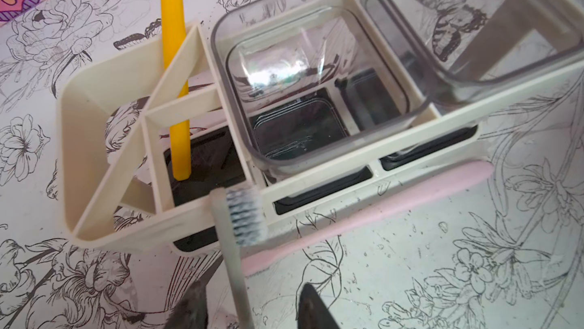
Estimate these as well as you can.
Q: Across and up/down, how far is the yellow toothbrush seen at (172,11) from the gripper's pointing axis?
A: 3.3cm to the left, 8.2cm up
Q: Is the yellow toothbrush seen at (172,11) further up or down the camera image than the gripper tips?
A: up
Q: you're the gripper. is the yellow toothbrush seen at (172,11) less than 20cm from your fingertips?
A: yep
